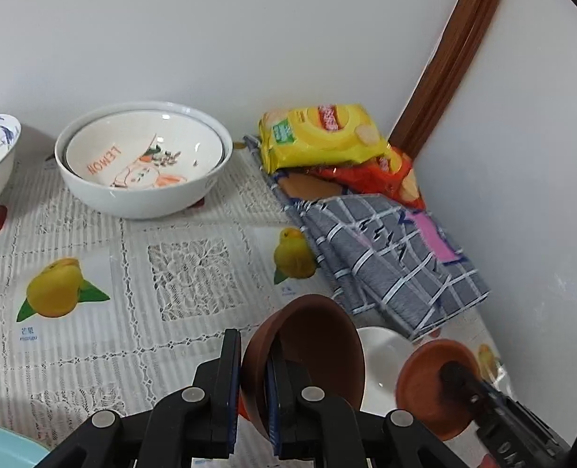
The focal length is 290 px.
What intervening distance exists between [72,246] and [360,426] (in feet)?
0.92

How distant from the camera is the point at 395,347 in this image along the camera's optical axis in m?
0.22

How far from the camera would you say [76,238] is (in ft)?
0.75

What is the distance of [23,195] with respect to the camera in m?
0.23

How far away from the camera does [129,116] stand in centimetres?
30.8

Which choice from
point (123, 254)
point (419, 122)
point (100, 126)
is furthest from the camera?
point (419, 122)

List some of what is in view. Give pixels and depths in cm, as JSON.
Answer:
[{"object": "checked cloth", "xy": [392, 249], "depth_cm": 34.5}]

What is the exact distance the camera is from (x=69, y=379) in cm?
14.8

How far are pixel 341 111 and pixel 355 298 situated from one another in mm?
267

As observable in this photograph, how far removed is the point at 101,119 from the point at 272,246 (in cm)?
26.5

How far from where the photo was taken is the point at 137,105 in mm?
315

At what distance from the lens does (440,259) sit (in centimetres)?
37.5

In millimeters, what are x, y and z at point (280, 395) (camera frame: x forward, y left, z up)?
(72, 1, -45)

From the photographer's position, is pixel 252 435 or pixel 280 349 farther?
pixel 252 435

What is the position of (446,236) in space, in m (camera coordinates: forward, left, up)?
(0.414, -0.253, 0.002)

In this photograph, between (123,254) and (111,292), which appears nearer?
(111,292)

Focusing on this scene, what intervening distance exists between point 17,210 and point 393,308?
41.1 cm

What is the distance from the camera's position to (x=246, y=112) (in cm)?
42.4
